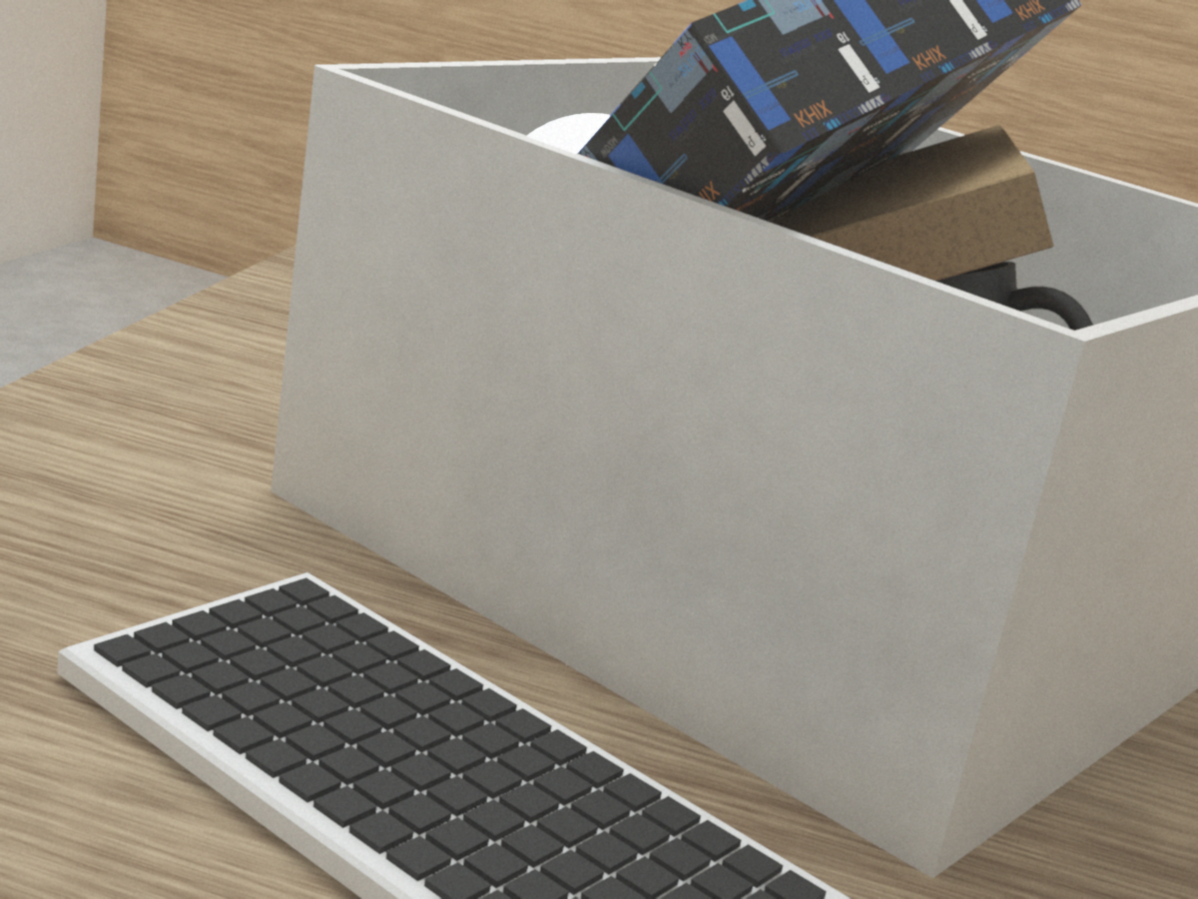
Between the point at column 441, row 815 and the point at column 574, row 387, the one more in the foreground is the point at column 441, row 815.
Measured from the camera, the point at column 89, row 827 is 61.1 centimetres away.
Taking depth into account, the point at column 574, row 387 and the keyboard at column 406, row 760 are 18.1 centimetres apart.
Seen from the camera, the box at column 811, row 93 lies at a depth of 67.8 centimetres.
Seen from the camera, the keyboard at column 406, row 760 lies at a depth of 65.3 centimetres.
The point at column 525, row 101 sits 92.1 centimetres from the camera.
